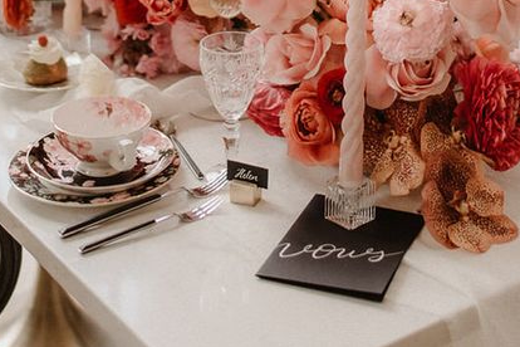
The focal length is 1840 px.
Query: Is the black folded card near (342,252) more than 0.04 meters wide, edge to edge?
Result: Yes.
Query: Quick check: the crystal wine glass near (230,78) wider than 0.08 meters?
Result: No.
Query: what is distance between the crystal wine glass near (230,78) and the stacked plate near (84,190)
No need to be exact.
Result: 0.2 meters.
